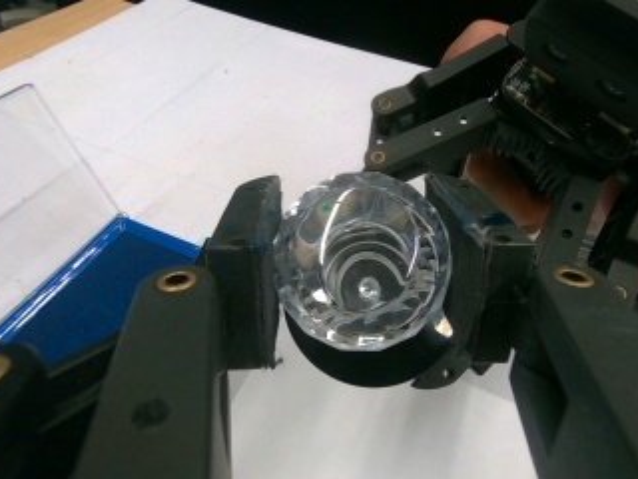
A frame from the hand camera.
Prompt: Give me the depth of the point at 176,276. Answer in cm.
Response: around 8.0 centimeters

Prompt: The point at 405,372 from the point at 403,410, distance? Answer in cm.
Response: around 10.3 centimeters

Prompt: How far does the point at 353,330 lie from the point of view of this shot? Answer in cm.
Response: around 8.9 centimeters

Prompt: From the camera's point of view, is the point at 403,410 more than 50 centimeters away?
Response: no

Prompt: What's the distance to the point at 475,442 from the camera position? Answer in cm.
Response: around 21.0 centimeters

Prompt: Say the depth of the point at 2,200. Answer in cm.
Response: around 21.9 centimeters

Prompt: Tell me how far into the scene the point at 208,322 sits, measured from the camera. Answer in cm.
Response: around 6.7 centimeters

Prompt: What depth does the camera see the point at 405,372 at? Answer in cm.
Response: around 12.7 centimeters

